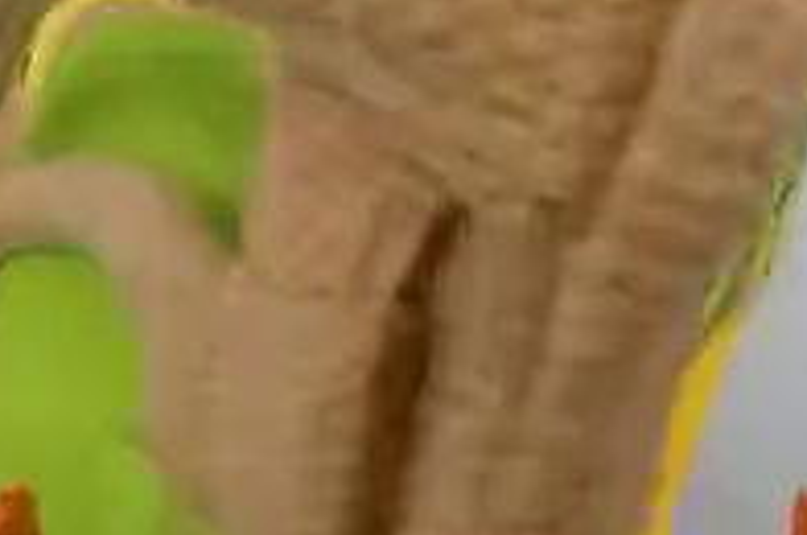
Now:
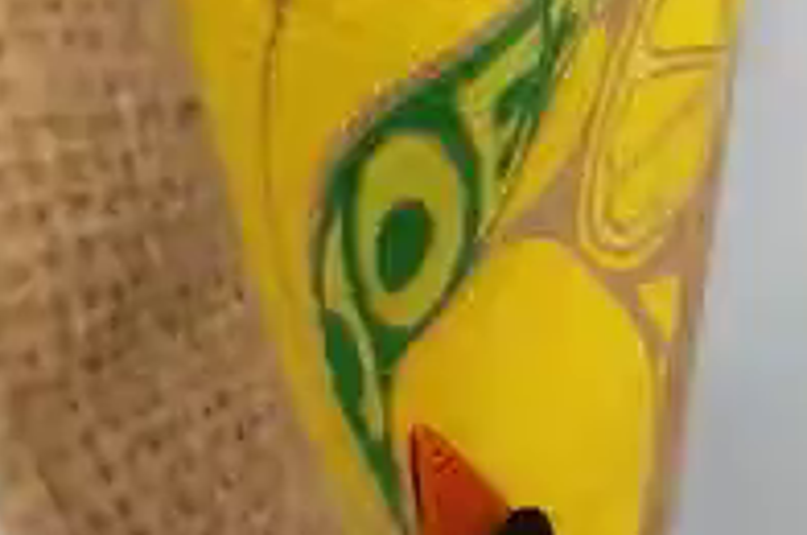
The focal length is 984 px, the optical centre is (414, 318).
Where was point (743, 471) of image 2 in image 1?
out of view
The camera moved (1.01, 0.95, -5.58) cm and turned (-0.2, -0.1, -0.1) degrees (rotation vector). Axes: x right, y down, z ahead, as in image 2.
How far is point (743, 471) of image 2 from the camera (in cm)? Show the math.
Same point in image 1: out of view, so can't triangulate
Depth by eye: about 42.3 cm
